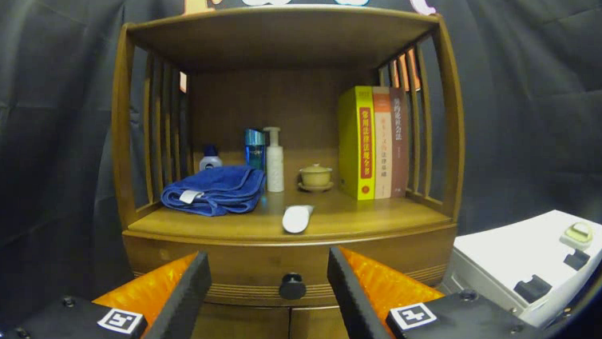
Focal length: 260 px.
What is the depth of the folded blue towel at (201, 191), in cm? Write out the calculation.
True span: about 20.8 cm
Opposite edges: (163, 191), (263, 191)
Span in pixels = 263 - 163 = 100 px
Depth = focal length * true span / span in pixels = 260 * 20.8 / 100 = 54.1 cm
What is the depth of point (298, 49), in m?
0.581
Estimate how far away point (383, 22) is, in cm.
40.5
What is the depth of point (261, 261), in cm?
36.0
